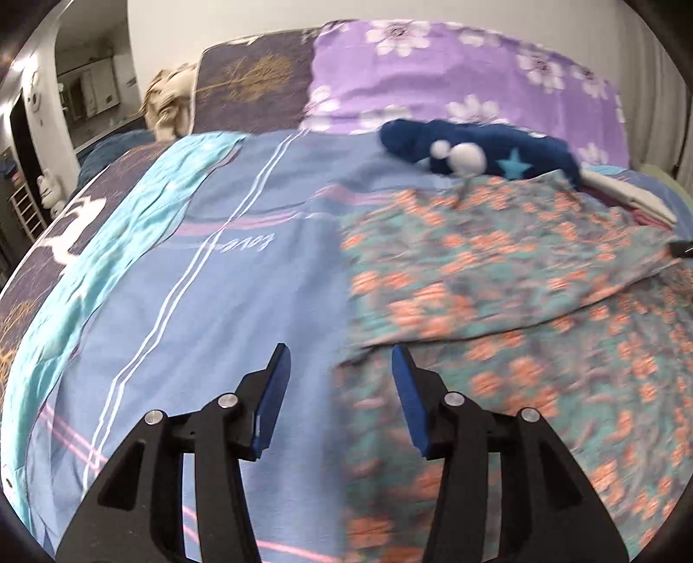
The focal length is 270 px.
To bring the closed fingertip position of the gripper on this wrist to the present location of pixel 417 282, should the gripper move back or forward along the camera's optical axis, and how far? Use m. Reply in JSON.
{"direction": "forward", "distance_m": 0.059}

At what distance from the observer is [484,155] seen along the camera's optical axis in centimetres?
32.9

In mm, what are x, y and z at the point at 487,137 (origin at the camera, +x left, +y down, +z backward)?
(-226, -226, -325)

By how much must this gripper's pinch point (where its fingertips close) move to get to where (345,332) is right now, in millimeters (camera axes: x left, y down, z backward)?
(-3, -1, -43)

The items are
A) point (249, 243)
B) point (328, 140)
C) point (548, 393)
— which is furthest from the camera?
point (328, 140)

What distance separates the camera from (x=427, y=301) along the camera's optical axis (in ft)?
0.579

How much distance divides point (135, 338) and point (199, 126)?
3.209 feet

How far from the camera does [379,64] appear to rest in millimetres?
685

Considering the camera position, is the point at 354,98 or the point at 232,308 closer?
the point at 232,308

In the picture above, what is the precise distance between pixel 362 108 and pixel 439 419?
903mm

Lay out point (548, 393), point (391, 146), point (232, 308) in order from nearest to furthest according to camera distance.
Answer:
point (548, 393), point (232, 308), point (391, 146)

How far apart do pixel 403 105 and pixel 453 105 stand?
0.574 feet

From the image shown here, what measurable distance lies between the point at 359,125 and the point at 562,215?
0.682m

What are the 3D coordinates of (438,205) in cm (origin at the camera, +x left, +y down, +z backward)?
(-9.6, -7.7, -24.8)

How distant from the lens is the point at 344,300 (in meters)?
0.194

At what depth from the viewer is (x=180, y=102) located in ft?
2.487

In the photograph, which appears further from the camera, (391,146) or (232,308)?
(391,146)

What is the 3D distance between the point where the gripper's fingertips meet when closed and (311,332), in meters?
0.051

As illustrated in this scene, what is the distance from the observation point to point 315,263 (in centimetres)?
22.2

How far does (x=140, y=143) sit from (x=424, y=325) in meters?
1.065

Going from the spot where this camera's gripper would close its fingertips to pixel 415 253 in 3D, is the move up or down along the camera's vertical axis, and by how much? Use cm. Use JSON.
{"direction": "up", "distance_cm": 5.8}

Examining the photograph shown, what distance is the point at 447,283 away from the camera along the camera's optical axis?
0.187m

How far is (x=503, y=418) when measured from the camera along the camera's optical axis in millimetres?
65

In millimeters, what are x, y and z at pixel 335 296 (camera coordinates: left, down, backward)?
(5, 10, -198)

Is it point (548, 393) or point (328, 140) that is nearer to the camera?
point (548, 393)

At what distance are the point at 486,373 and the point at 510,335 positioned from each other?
0.036 meters

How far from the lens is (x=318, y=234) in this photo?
245 millimetres
